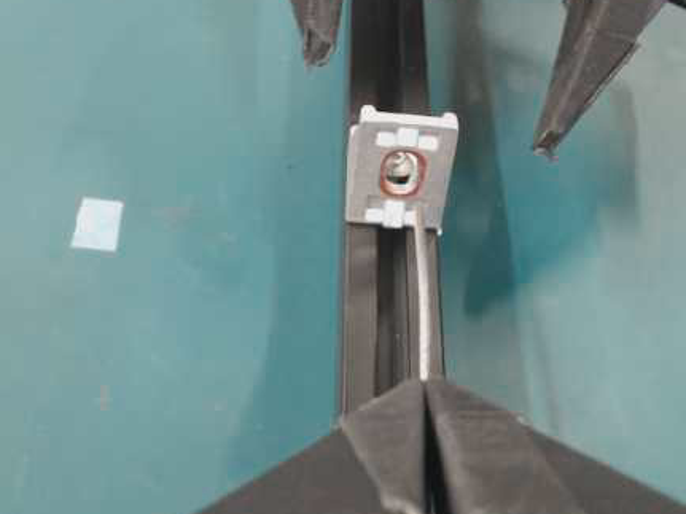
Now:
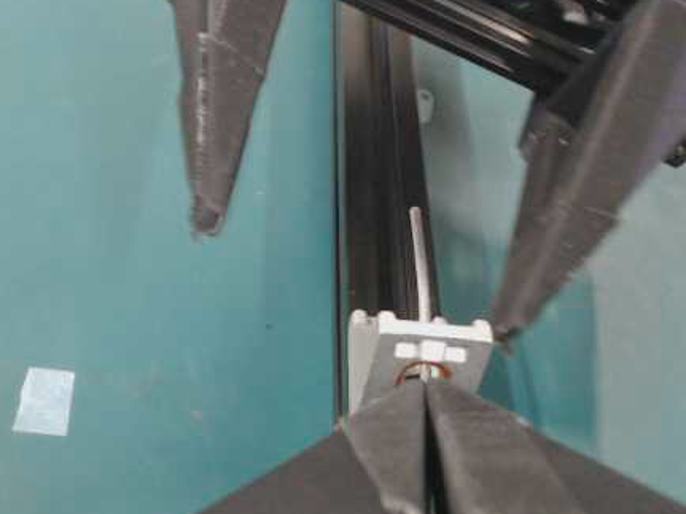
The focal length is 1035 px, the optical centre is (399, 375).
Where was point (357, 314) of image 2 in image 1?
[354, 128]
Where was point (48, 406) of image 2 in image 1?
[100, 229]
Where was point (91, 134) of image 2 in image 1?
[136, 9]
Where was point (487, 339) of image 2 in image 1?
[453, 127]
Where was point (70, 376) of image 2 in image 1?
[119, 205]
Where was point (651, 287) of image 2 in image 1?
[647, 134]
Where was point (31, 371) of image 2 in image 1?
[84, 201]
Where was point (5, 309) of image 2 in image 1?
[62, 152]
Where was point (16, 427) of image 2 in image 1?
[73, 244]
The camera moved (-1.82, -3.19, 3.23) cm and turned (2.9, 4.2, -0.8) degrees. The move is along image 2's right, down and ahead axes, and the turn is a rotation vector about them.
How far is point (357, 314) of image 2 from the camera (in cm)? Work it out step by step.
Match in image 1: (354, 128)
Lens distortion: small
Without the rotation = (354, 128) rotated by (-2.9, -4.2, 0.8) degrees = (282, 180)
Parallax in y = 180 - 314 = -134 px
Pixels from centre = 180 - 375 = -195 px
Depth = (focal length * move down - pixels from centre * move ahead) / parallax = (1035 * (-3.19) - (-195) * 3.23) / (-134) = (-3301.65 - (-629.85)) / (-134) = -2671.8 / (-134) = 19.9 cm
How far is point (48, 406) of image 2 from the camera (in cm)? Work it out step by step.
Match in image 1: (100, 229)
Lens distortion: small
Without the rotation = (100, 229) rotated by (-2.9, -4.2, 0.8) degrees = (20, 274)
Parallax in y = 274 - 406 = -132 px
Pixels from centre = 274 - 375 = -101 px
Depth = (focal length * move down - pixels from centre * move ahead) / parallax = (1035 * (-3.19) - (-101) * 3.23) / (-132) = (-3301.65 - (-326.23)) / (-132) = -2975.42 / (-132) = 22.5 cm
